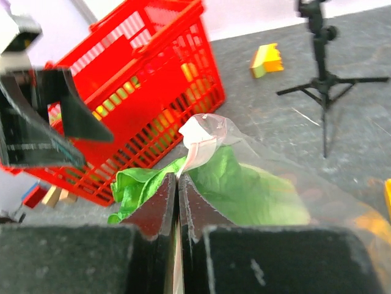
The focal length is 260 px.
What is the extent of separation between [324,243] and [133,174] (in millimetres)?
146

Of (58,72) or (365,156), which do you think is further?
(365,156)

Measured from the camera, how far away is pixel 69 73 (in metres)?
0.356

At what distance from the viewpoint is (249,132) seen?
0.543 metres

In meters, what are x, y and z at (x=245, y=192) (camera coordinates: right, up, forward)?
(0.029, -0.027, 0.156)

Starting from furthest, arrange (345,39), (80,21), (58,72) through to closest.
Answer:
1. (80,21)
2. (345,39)
3. (58,72)

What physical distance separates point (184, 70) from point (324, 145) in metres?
0.285

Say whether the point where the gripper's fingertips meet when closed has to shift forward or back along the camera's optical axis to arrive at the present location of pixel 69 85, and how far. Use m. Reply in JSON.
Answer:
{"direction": "forward", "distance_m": 0.204}

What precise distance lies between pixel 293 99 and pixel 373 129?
15.6cm

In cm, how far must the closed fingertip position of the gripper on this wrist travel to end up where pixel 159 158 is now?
45.0

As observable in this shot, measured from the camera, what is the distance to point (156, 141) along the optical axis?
0.562 metres

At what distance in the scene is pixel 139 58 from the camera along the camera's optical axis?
42.9 centimetres

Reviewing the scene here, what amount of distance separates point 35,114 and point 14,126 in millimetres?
26

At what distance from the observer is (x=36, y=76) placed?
0.310 meters

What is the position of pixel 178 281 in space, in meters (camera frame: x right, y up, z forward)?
(-0.007, -0.054, 0.104)

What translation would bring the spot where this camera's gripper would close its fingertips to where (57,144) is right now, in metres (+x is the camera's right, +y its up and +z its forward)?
(-0.139, 0.020, 0.127)

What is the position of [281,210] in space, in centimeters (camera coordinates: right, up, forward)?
(5.2, -3.8, 16.2)

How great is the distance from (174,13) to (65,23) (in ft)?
1.859

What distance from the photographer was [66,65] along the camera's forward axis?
639 millimetres

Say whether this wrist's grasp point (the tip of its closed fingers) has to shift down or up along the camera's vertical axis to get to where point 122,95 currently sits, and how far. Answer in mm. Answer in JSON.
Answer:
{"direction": "up", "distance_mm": 109}

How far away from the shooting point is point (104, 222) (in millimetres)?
568

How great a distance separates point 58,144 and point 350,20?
664 millimetres

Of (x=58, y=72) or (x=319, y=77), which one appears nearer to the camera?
(x=58, y=72)

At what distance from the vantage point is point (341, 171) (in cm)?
41.8

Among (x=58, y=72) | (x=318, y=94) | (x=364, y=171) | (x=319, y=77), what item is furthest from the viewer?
(x=318, y=94)

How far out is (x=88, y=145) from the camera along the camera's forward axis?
1.546 ft

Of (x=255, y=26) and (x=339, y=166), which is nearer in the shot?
(x=339, y=166)
